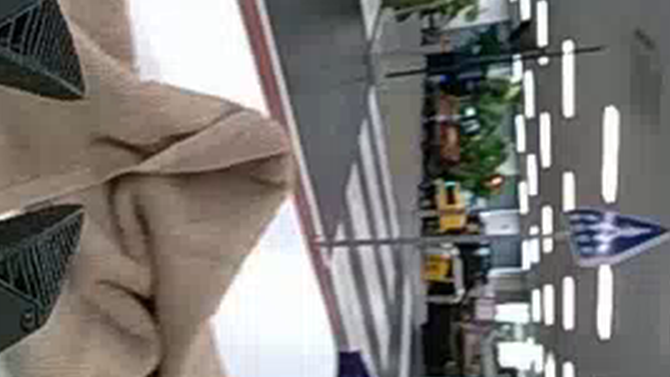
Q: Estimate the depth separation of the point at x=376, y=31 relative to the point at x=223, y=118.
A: 23.0 feet
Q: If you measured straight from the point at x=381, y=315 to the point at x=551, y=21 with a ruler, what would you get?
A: 21.7 feet
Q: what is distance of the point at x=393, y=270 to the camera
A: 23.3 feet
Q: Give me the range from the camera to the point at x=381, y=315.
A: 19.8 feet
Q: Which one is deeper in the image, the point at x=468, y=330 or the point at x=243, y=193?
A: The point at x=468, y=330
